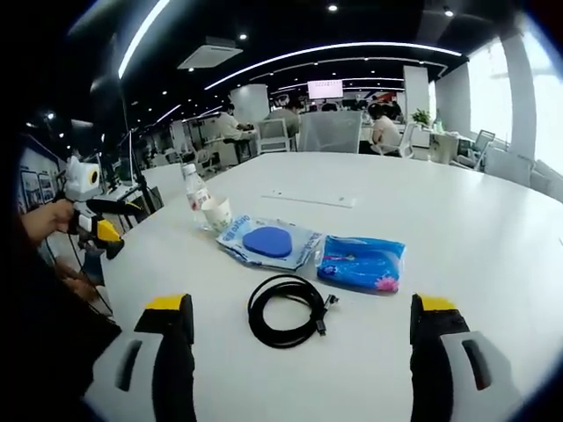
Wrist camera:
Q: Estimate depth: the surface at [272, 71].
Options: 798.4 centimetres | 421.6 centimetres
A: 421.6 centimetres
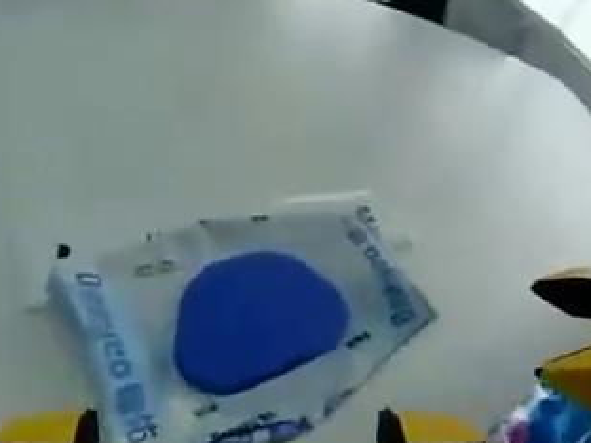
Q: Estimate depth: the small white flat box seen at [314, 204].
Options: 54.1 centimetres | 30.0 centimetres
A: 30.0 centimetres
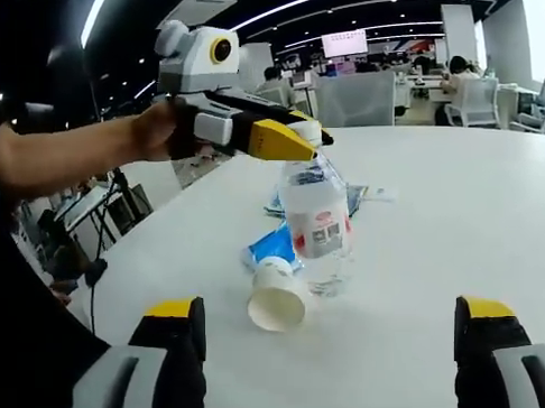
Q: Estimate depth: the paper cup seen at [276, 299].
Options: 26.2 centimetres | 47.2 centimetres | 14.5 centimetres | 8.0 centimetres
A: 26.2 centimetres
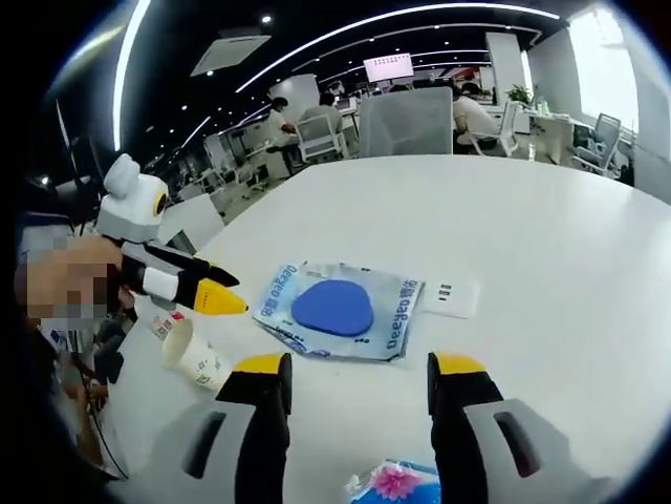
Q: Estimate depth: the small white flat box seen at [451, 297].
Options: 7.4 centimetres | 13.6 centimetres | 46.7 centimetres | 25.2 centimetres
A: 25.2 centimetres
